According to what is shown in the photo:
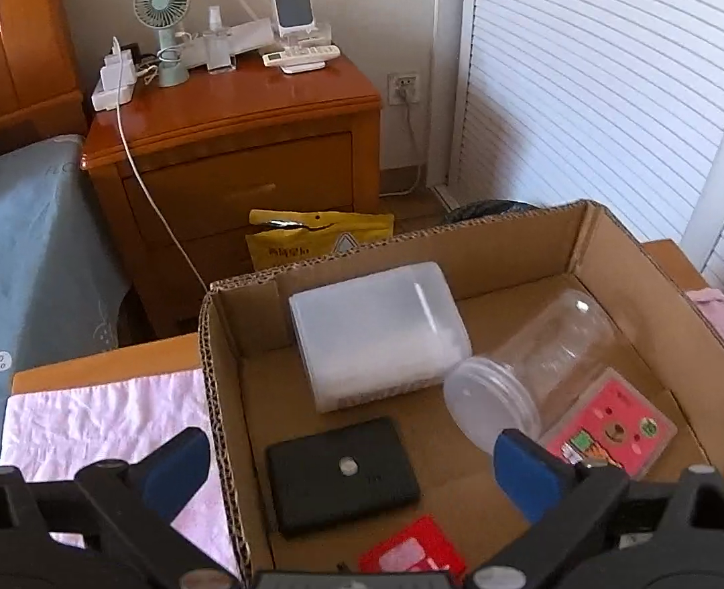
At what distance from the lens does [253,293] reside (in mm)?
259

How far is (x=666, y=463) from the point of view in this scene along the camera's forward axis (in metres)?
0.23

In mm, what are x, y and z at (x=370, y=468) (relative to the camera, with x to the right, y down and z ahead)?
(4, 83, 229)

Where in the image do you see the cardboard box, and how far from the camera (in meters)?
(586,242), 0.312 meters

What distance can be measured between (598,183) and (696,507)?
81.1cm

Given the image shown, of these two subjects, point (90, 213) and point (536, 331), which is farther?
point (90, 213)

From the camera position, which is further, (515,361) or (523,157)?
(523,157)

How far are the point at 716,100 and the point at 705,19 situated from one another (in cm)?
10.5

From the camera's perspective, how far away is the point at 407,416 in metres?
0.26

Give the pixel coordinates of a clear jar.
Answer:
(533,376)

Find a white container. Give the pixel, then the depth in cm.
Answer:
(379,336), 24.7 cm

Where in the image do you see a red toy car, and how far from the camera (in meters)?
(412, 551), 0.180 meters

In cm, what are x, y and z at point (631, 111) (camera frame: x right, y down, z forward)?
(40.6, -27.9, 64.1)

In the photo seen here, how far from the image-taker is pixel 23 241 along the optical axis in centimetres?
53.8

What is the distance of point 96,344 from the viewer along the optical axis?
629 mm

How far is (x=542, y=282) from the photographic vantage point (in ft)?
1.08

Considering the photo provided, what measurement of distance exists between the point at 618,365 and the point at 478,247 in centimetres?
11.4

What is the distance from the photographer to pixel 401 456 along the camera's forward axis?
23.4 cm

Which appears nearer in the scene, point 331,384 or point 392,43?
point 331,384

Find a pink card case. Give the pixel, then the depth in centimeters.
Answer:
(613, 437), 22.6 centimeters

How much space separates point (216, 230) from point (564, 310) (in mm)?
673

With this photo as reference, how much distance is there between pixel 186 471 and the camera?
0.386ft
